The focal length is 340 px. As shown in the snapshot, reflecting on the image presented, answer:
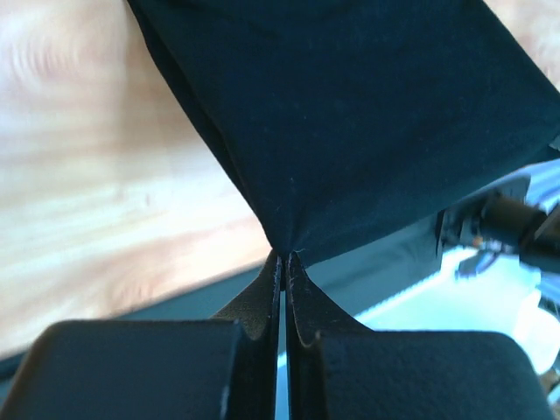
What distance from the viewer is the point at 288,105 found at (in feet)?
0.660

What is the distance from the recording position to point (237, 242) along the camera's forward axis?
279 millimetres

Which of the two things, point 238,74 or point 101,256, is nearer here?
point 238,74

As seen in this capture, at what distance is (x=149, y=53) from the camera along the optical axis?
0.197 metres

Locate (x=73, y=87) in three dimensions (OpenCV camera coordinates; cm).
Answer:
(-11.6, -6.8, 18.3)

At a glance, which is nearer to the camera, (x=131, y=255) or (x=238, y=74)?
(x=238, y=74)

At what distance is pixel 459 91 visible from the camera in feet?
0.723

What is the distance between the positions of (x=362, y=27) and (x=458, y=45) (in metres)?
0.068

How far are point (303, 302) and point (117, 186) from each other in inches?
6.75

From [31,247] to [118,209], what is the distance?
0.052 m

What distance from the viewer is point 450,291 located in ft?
1.679

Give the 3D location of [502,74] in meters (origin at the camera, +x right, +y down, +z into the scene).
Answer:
(0.145, -0.092, 0.225)

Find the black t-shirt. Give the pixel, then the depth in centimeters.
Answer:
(350, 114), 20.8 centimeters

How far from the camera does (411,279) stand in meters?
0.440

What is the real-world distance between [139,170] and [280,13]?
13.4 centimetres

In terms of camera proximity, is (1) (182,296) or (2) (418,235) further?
(2) (418,235)

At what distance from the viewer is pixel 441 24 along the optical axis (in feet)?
0.778

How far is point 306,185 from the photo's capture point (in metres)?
0.179
